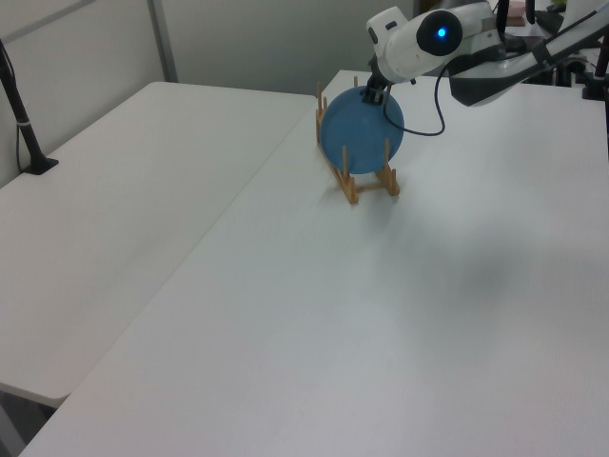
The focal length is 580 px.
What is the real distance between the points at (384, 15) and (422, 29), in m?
0.157
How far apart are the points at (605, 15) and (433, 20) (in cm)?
25.0
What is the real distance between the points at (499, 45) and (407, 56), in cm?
15.8
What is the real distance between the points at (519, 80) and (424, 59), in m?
0.165
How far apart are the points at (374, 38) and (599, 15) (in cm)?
36.7
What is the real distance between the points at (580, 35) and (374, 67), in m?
0.366
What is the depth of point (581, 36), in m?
0.884
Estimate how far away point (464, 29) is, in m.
0.923
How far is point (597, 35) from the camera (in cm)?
88.2
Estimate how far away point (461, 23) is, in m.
0.917
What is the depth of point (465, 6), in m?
0.954
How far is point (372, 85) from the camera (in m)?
1.189
